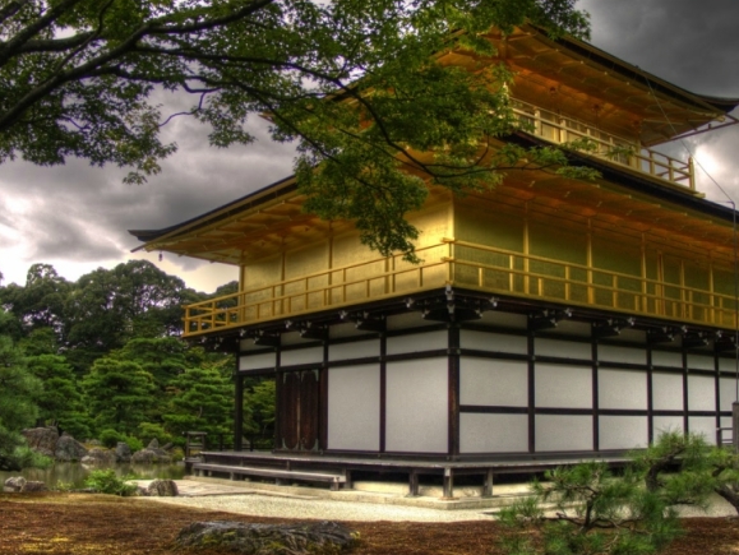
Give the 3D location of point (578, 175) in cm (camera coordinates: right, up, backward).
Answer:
(209, 102, -793)

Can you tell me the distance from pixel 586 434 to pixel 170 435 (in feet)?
71.1

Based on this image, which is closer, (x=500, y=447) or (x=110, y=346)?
(x=500, y=447)

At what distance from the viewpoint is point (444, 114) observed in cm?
679

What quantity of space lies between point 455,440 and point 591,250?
6.21m

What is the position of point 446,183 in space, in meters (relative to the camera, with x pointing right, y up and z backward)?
(0.71, 0.87, -7.39)

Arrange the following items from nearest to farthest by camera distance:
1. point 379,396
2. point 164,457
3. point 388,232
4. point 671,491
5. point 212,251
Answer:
1. point 671,491
2. point 388,232
3. point 379,396
4. point 212,251
5. point 164,457

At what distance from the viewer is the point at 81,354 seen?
4898 centimetres

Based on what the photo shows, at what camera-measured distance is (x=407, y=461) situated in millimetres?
15167

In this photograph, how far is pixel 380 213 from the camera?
25.5ft

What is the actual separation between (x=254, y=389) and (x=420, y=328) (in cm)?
1807

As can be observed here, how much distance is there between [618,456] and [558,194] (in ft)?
19.3

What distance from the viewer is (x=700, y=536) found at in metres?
8.90

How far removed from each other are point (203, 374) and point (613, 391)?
69.6ft

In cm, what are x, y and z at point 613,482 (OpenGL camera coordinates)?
(176, -148, -567)

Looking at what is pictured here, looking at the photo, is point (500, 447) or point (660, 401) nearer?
point (500, 447)

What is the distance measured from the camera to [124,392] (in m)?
36.3

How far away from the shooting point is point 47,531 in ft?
28.2

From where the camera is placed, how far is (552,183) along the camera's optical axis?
15614 mm

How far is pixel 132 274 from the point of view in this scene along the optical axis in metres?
54.5

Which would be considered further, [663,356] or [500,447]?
[663,356]

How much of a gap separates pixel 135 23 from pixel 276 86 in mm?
1315

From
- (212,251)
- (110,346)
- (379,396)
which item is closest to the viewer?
(379,396)
